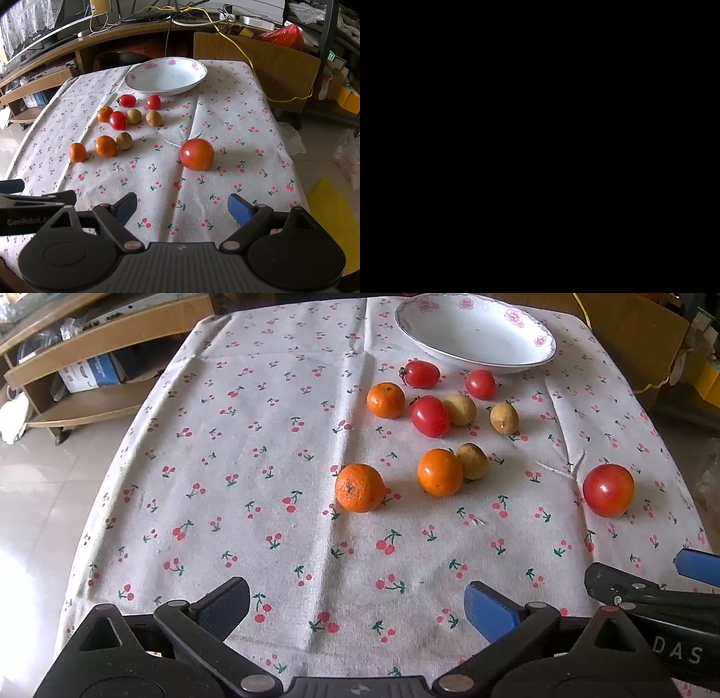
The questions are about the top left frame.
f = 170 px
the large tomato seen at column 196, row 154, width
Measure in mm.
approximately 44mm

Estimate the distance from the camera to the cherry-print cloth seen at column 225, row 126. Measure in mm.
approximately 266mm

